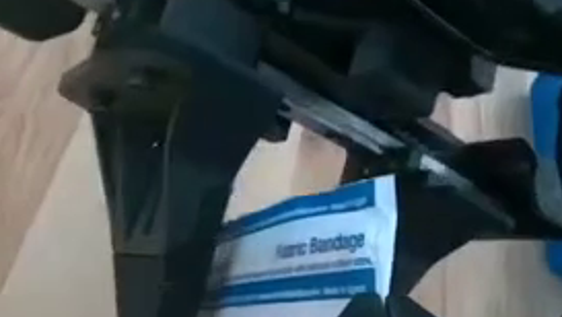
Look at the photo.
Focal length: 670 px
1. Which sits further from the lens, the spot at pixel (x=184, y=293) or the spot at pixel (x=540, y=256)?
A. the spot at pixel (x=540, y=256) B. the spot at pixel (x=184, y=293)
A.
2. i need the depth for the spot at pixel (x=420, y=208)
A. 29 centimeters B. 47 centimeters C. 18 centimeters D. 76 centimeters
C.
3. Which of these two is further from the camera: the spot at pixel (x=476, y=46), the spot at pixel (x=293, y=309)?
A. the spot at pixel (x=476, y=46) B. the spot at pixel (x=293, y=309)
A.
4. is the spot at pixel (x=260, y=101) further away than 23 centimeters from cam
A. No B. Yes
A.
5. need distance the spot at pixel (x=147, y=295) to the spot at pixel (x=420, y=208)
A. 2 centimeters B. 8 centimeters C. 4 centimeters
B.
